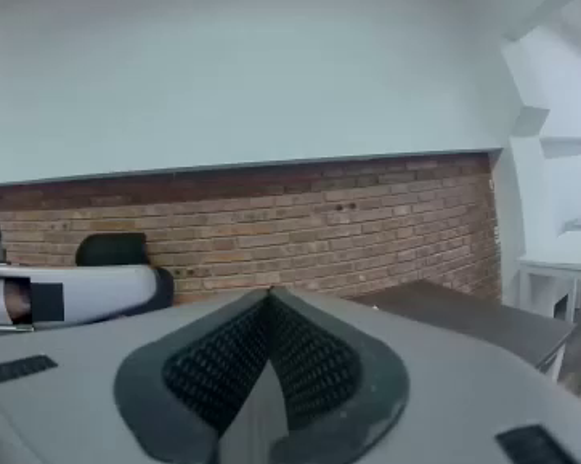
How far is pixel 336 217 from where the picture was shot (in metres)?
1.15

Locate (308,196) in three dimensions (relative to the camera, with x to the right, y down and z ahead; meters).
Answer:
(0.086, -0.160, 1.119)

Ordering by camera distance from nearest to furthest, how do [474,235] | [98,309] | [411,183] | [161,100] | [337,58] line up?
1. [98,309]
2. [161,100]
3. [337,58]
4. [411,183]
5. [474,235]

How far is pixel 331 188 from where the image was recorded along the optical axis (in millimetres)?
1135

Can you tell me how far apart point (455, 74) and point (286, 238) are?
4.496 feet

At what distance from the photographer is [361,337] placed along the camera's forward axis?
76mm

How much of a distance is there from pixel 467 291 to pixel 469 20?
1793 mm

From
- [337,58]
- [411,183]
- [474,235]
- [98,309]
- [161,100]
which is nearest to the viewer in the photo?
[98,309]

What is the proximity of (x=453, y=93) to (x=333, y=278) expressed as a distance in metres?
1.22

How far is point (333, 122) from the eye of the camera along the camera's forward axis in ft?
3.23

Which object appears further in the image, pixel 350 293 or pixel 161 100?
pixel 350 293

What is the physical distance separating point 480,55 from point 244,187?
173.9 cm

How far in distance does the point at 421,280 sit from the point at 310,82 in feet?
3.72

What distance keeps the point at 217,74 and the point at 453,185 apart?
1.40 meters

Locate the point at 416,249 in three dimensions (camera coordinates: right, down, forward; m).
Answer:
(0.655, 0.111, 1.237)

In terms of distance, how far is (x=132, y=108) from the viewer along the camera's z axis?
823 mm

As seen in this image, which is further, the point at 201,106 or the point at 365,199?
the point at 365,199

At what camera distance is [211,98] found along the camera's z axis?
882 millimetres

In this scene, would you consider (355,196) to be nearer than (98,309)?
No

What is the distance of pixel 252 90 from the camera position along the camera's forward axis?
0.91 m

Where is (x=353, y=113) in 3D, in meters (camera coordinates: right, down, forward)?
(0.299, -0.526, 1.000)

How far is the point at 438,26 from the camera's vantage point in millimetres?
1086

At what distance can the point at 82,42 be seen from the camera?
2.391 feet
